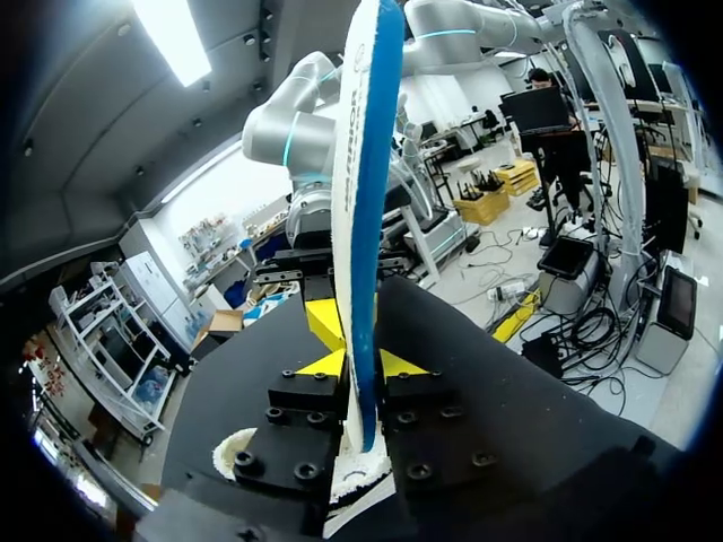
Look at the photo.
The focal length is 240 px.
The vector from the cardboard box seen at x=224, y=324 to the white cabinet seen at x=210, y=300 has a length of 2226 millimetres.
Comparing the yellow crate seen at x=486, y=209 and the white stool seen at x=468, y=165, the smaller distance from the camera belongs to the yellow crate.
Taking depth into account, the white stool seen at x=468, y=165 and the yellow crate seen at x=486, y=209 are 905 millimetres apart.
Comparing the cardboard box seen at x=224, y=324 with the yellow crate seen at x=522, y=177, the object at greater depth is the yellow crate.
